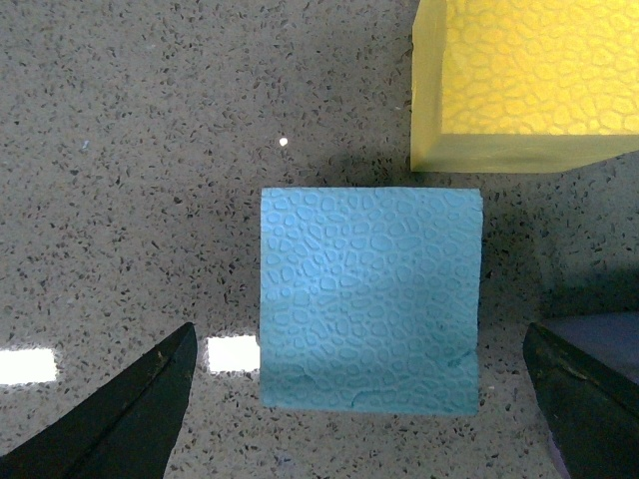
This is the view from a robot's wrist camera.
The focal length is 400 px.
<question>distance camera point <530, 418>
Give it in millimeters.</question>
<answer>153 millimeters</answer>
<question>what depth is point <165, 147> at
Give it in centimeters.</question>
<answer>16.5 centimeters</answer>
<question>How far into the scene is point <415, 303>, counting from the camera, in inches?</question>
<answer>3.9 inches</answer>
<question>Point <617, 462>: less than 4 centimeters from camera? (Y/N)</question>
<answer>N</answer>
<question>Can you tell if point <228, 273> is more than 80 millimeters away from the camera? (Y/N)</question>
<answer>Y</answer>
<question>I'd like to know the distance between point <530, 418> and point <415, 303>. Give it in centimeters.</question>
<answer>9.6 centimeters</answer>
